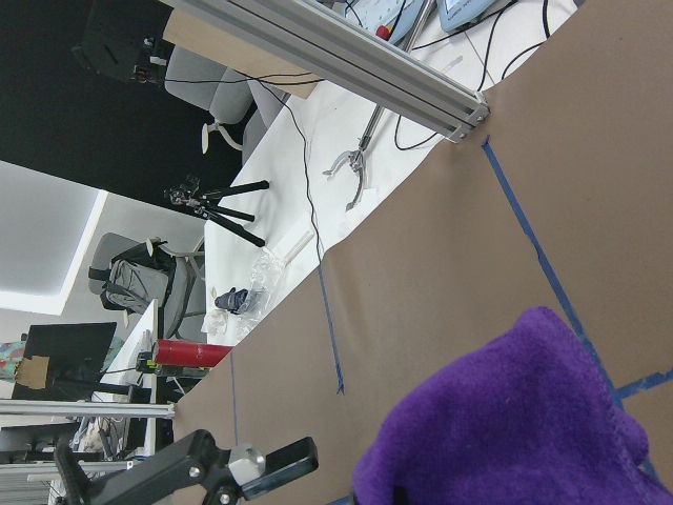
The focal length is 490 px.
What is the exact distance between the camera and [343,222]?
41.69 inches

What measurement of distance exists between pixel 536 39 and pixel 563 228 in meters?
0.368

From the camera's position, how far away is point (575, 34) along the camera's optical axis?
0.564m

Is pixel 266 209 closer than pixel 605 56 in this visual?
No

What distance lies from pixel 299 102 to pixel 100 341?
4.653 feet

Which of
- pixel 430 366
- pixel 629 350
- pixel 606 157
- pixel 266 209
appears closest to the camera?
pixel 629 350

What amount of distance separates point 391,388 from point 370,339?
8.9 cm

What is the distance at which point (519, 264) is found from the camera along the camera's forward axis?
0.568m

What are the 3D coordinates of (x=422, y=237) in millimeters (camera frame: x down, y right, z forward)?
(-20, 124, 712)

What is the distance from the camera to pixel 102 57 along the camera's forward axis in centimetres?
115.2

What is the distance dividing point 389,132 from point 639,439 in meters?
0.875

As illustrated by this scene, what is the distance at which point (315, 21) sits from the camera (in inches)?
19.45

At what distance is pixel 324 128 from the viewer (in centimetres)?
123.6

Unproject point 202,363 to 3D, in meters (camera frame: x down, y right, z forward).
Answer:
(0.311, -0.374, 1.345)

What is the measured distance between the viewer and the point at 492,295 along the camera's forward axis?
1.937 feet

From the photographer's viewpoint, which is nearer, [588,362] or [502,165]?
[588,362]

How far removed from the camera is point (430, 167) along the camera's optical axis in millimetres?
724

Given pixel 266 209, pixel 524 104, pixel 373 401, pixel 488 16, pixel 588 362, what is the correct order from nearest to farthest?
pixel 588 362 < pixel 524 104 < pixel 373 401 < pixel 488 16 < pixel 266 209

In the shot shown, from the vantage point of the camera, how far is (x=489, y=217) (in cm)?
61.7

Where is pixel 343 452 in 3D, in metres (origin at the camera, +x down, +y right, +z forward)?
(0.318, 0.009, 0.765)

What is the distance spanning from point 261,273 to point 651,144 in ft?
3.294

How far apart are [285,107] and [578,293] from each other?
114.3 centimetres

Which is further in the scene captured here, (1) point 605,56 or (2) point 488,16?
(2) point 488,16
